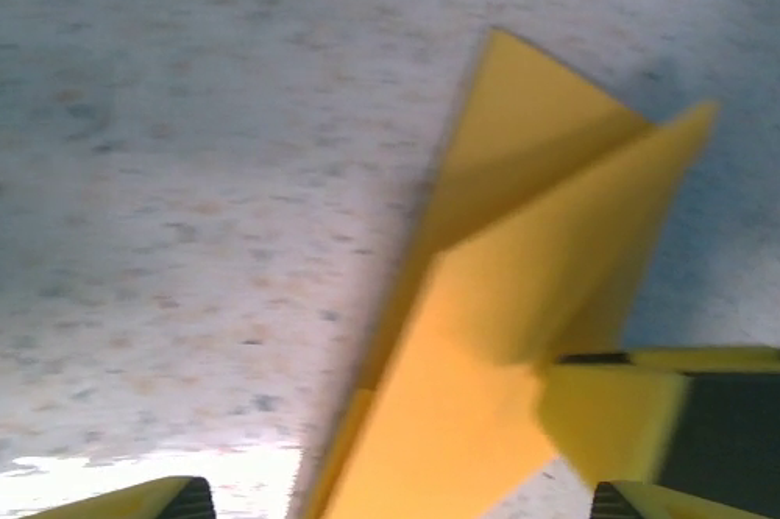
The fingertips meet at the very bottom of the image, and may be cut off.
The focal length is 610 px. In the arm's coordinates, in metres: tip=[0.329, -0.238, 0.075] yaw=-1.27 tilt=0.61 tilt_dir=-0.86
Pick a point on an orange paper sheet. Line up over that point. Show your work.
Orange paper sheet: pixel (529, 253)
Spot straight below the gripper: (262, 375)
Gap right in the picture ~ 0.067 m
Gap up in the picture ~ 0.025 m
Picture right, in the arm's axes = (cos(yaw), sin(yaw)) = (cos(-1.27), sin(-1.27)) = (0.296, -0.955)
Picture up, in the arm's axes = (-sin(yaw), cos(yaw)) = (0.955, 0.296)
Move = gap right * picture right + gap up * picture up = 0.067 * (0.296, -0.955) + 0.025 * (0.955, 0.296) = (0.044, -0.057) m
New position = tip + move = (0.329, -0.238) + (0.044, -0.057) = (0.373, -0.295) m
Distance to move = sqrt(0.044**2 + (-0.057)**2) = 0.072 m
Already lined up (within 0.02 m)? 0.072 >= 0.02, so no
